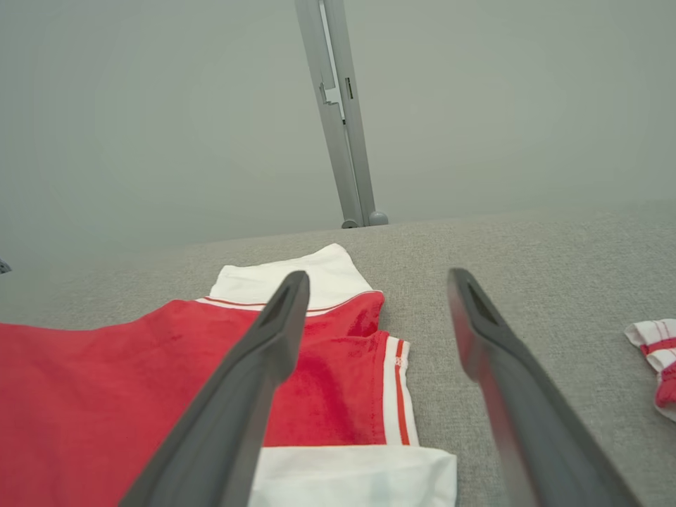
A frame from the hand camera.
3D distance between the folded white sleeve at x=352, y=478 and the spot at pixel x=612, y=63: 69.9cm
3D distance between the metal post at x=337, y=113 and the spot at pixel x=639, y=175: 57.2cm
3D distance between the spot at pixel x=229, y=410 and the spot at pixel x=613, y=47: 72.7cm
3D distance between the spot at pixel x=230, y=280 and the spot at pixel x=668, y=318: 34.1cm
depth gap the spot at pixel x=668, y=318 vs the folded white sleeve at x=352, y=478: 5.4cm
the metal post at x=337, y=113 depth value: 63.9cm
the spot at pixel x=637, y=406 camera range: 16.8cm
